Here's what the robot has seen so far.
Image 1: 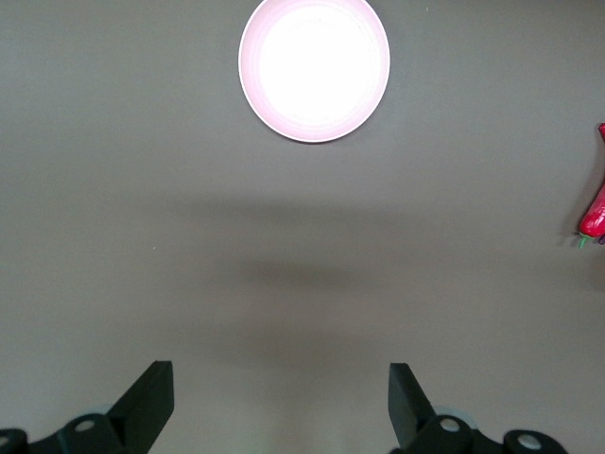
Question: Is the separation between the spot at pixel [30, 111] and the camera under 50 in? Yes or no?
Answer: yes

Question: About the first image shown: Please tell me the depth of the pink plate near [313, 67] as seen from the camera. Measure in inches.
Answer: 19.4 in

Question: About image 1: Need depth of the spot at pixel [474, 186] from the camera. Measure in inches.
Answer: 20.8 in

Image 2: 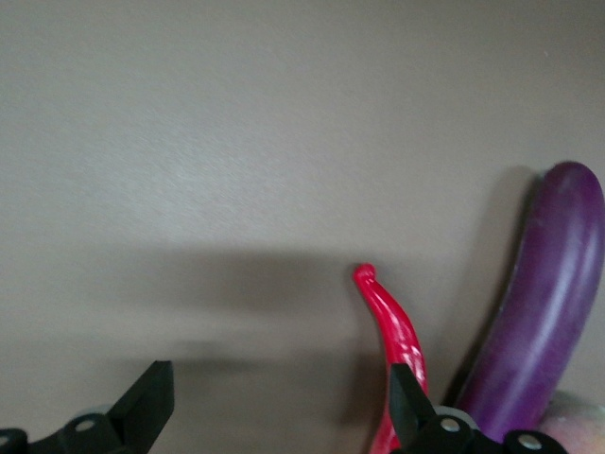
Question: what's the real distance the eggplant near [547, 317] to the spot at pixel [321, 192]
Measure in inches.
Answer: 5.2 in

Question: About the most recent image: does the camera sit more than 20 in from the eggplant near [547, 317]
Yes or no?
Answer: no

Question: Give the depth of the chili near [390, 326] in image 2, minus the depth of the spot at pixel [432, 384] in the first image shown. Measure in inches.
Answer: -15.6 in

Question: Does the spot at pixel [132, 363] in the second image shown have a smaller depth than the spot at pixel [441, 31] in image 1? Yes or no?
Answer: yes

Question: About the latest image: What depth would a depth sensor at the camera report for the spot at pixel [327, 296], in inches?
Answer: 7.9 in

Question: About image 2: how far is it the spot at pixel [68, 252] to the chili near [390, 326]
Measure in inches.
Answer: 6.6 in

